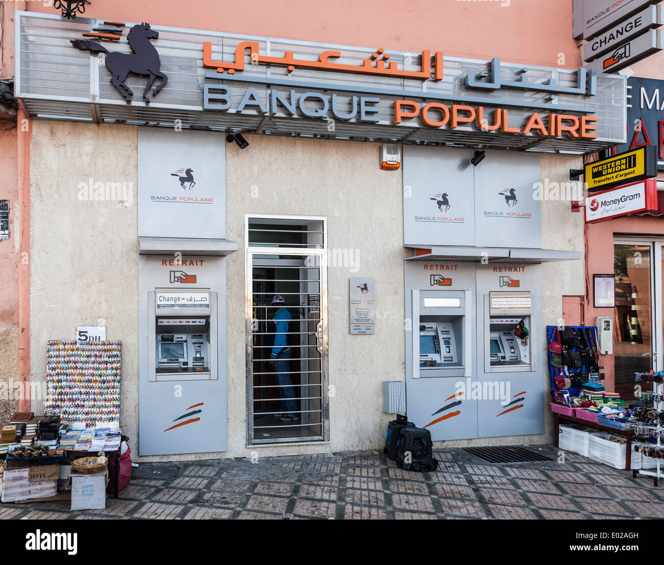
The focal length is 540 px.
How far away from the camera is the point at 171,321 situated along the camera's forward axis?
248 inches

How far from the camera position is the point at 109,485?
512cm

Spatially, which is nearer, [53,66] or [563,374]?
[53,66]

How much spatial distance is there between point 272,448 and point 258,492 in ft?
3.93

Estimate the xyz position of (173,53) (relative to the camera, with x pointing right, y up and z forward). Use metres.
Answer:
(-1.72, 2.49, 5.86)

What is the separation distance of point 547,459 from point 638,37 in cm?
555

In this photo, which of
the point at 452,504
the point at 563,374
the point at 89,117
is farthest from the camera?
the point at 563,374

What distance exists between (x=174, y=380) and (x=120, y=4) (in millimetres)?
4416

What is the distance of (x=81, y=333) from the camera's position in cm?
600

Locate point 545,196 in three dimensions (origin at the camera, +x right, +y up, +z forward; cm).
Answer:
(298, 120, 752)

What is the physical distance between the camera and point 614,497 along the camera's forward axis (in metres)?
5.36

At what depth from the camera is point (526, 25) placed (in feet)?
24.9

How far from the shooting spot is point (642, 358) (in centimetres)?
823

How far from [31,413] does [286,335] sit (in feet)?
10.9

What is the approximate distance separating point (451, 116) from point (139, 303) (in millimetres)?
4263

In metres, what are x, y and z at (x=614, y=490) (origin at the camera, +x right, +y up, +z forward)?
(2.92, -2.15, 5.57)

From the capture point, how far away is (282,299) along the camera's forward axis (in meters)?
7.83

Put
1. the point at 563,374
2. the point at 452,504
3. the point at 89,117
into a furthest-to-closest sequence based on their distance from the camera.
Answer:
the point at 563,374 > the point at 89,117 > the point at 452,504

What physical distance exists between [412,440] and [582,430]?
2458 mm

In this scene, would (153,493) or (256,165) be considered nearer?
(153,493)

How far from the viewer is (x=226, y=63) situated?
5953mm

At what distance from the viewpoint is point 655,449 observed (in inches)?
229

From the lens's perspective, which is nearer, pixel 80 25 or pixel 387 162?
pixel 80 25
